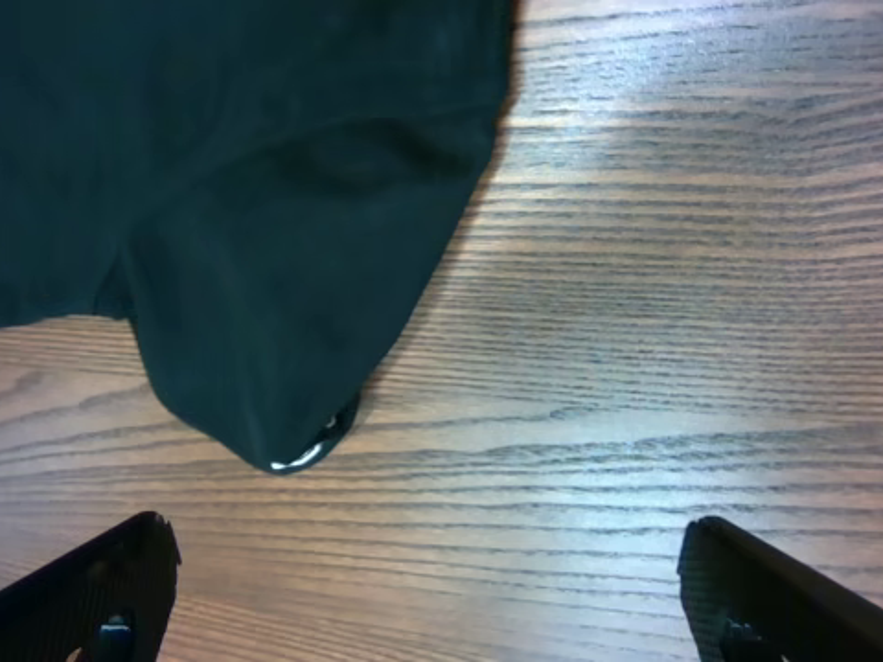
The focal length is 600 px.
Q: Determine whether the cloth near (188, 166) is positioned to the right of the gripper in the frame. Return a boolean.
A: False
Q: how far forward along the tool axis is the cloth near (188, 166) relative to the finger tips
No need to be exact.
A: 15 centimetres.
